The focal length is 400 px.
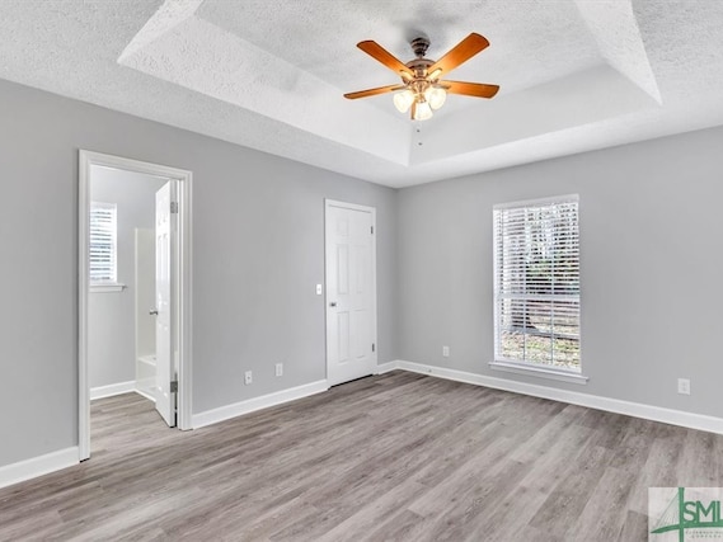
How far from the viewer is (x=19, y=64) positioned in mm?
2415

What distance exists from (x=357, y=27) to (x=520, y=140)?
180 cm

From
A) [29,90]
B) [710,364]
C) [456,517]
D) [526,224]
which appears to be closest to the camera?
[456,517]

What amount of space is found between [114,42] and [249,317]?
2.36 meters

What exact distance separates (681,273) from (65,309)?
15.7ft

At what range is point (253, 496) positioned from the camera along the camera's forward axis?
94.4 inches

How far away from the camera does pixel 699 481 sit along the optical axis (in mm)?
2447

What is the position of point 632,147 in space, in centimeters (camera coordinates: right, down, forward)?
(249, -113, 364)

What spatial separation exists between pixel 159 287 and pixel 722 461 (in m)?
4.66

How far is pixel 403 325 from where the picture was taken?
5510 millimetres

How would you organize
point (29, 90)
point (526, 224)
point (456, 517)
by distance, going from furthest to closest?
point (526, 224) → point (29, 90) → point (456, 517)

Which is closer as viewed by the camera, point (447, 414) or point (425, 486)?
point (425, 486)

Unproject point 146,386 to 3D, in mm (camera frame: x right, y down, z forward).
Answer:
(-2358, 1271, 4512)

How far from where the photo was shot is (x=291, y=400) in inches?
164

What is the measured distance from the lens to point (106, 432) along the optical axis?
11.2 feet

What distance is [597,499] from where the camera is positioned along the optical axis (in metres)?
2.29

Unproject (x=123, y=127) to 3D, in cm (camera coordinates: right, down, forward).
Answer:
(-178, -108, 308)

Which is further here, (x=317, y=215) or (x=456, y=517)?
(x=317, y=215)

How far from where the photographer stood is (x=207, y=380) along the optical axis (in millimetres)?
3538

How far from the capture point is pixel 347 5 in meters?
2.38

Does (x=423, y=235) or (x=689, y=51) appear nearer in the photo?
(x=689, y=51)

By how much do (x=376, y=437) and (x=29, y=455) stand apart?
232 centimetres

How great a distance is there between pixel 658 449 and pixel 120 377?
16.8ft
